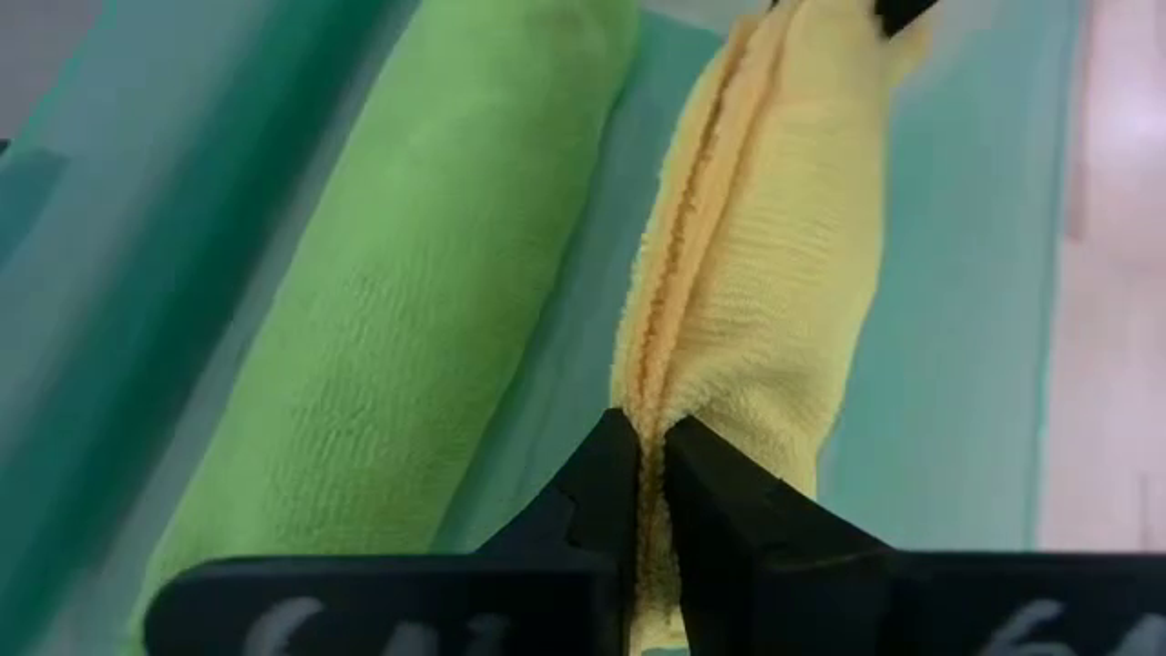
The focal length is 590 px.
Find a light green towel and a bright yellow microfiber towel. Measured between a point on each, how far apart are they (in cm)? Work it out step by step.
Light green towel: pixel (390, 343), depth ≈ 11.5 cm
Bright yellow microfiber towel: pixel (755, 276), depth ≈ 11.0 cm
Difference across the image ≈ 7.1 cm
Depth difference = 11.5 - 11.0 = 0.5 cm
Straight-line distance = √(difference across the image² + depth difference²) = √(7.1² + 0.5²) = 7.1 cm
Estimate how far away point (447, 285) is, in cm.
12.1
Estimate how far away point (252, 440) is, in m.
0.111
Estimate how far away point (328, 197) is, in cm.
12.9
